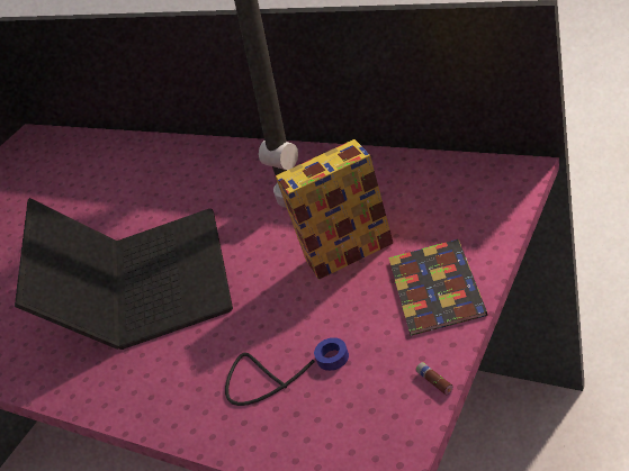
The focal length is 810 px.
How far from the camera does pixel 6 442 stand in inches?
92.91

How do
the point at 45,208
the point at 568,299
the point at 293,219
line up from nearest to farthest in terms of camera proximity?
the point at 293,219 → the point at 45,208 → the point at 568,299

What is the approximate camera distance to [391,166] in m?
1.683

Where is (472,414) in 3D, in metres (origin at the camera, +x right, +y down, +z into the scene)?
(0.405, 0.460, 2.068)

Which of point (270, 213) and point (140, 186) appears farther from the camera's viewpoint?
point (140, 186)

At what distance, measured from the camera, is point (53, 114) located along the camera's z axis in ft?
7.317

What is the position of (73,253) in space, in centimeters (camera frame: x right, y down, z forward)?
(-47.2, 3.5, 157.9)

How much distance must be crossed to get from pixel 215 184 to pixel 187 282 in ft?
1.071

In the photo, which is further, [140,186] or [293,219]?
[140,186]

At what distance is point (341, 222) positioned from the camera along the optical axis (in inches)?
56.13

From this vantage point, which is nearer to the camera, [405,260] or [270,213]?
[405,260]

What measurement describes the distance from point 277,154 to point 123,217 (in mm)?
432

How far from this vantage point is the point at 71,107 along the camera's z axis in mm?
2173

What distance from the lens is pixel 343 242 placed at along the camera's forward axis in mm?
1452

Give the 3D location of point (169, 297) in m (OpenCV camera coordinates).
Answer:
(-0.276, 0.118, 1.531)

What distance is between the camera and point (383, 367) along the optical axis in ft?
4.209

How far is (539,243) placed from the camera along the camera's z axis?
1.759 m

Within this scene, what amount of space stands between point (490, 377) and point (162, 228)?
982 millimetres

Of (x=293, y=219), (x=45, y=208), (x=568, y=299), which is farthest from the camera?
(x=568, y=299)

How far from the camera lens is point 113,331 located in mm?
1484

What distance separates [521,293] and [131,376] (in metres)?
0.945

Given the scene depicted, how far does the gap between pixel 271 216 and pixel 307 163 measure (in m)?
0.284

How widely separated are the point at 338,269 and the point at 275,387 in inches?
10.81
